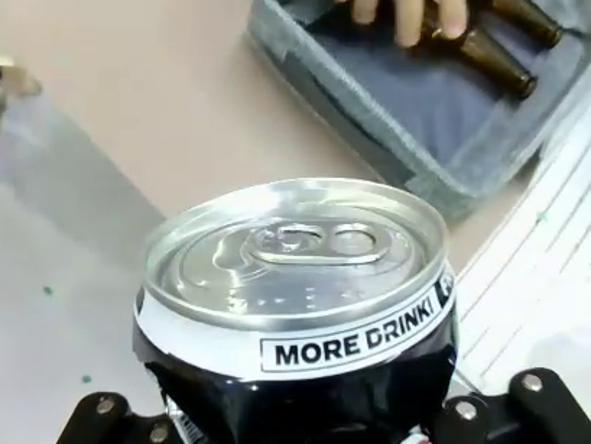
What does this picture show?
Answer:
It shows a dark drink can close to the camera between black gripper fingers, with a hand and brown bottles in a grey container behind it.
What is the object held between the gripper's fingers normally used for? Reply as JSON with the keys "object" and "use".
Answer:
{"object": "can", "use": "holding a drink"}
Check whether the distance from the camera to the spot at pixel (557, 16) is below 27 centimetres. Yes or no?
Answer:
No
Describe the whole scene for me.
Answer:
A dark can with a silver top and a white band is held up close between two black gripper fingers. Behind it, a hand reaches into a grey open container holding brown bottles. The container sits on a pale pinkish-beige surface, with whitish areas on either side.
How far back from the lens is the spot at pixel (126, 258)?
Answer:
Close to 125.0 centimetres.
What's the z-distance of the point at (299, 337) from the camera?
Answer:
About 9.1 centimetres.
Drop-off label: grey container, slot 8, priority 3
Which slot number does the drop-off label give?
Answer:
The label gives slot 8.
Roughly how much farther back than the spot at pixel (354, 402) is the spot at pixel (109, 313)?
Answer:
The spot at pixel (109, 313) is 112.5 centimetres farther back.
